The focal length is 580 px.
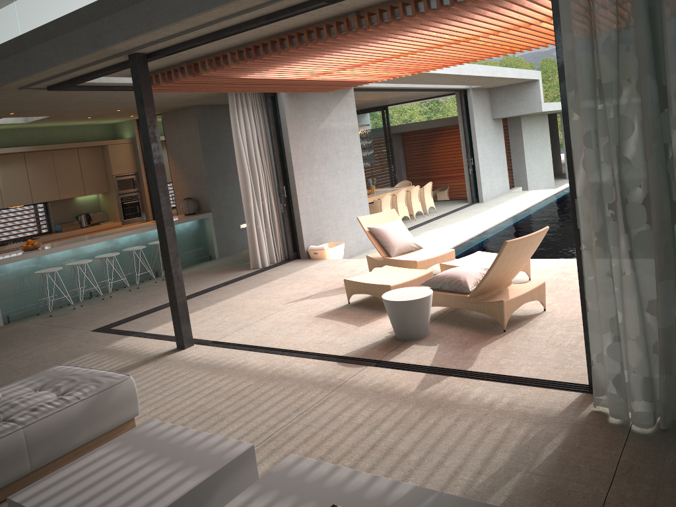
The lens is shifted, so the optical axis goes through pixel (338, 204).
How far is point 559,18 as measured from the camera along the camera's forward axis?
3.59 metres

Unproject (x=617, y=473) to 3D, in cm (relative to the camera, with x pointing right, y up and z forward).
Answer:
(140, -134, 291)

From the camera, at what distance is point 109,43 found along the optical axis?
515 cm

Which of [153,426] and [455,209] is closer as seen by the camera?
[153,426]

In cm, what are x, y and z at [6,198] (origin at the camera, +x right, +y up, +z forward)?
(-587, 11, 1032)

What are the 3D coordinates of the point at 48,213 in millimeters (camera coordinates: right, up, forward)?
(-5670, -177, 11427)

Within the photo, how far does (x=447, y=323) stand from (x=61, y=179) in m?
8.58

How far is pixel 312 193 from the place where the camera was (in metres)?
10.3

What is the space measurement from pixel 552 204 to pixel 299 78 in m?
9.30

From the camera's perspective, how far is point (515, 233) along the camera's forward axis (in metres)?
11.4

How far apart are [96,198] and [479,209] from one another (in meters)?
9.38

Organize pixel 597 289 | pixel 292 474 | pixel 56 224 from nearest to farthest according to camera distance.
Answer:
pixel 292 474 → pixel 597 289 → pixel 56 224

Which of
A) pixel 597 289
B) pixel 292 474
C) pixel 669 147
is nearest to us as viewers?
pixel 292 474

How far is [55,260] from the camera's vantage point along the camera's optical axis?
883 centimetres

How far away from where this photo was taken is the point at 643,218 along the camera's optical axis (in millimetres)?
3265

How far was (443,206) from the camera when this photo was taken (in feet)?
55.6

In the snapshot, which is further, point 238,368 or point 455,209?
point 455,209

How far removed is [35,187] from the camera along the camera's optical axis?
35.3ft

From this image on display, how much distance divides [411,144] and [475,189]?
629cm

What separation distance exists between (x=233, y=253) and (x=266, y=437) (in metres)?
7.97

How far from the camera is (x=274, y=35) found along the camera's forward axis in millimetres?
5688

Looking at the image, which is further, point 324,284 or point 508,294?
point 324,284

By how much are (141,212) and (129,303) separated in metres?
4.31
